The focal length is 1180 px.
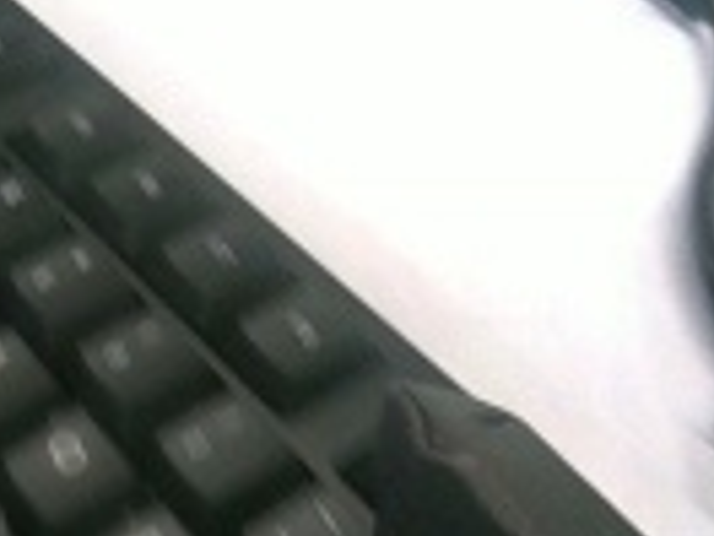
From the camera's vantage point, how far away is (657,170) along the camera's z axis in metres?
0.25

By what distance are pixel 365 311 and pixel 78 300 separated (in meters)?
0.04

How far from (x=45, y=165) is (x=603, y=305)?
0.326 ft

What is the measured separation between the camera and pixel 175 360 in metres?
0.17

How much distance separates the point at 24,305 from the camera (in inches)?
6.69

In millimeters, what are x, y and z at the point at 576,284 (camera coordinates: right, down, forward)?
(37, 4, 223)

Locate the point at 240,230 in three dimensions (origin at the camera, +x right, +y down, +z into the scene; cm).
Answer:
(-1.8, -0.6, 18.6)

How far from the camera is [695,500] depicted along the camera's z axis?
19.3 centimetres

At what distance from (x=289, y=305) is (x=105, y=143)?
4.6cm

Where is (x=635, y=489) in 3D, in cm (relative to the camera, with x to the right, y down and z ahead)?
(4.1, 3.5, 19.3)

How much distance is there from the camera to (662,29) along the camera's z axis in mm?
282

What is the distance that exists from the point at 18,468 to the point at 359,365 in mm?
51

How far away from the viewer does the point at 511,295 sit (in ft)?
0.72

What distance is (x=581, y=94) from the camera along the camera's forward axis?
0.858 feet

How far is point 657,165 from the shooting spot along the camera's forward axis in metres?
0.25

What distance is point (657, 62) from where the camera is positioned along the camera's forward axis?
0.27 metres
